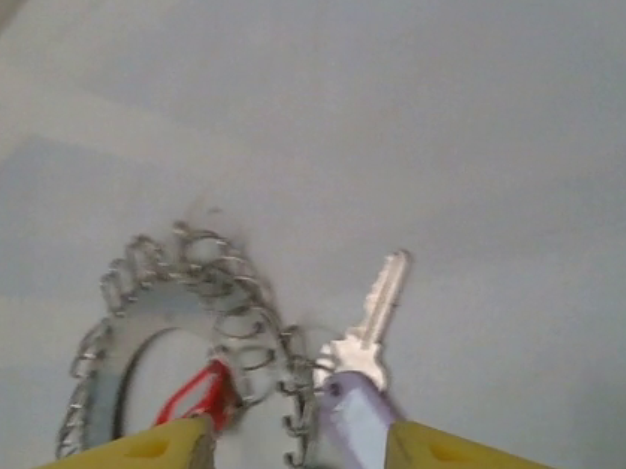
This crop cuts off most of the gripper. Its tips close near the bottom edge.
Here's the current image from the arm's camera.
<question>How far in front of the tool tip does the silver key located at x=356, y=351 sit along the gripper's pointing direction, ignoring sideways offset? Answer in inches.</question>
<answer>~2.9 inches</answer>
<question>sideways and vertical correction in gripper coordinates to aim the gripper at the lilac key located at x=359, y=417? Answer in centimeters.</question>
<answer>right by 1.8 centimeters, then down by 5.2 centimeters</answer>
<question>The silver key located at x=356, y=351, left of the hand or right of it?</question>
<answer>right</answer>
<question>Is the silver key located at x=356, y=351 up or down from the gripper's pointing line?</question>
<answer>down</answer>
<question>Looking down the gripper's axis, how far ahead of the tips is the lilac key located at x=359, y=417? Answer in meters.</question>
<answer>~0.062 meters</answer>
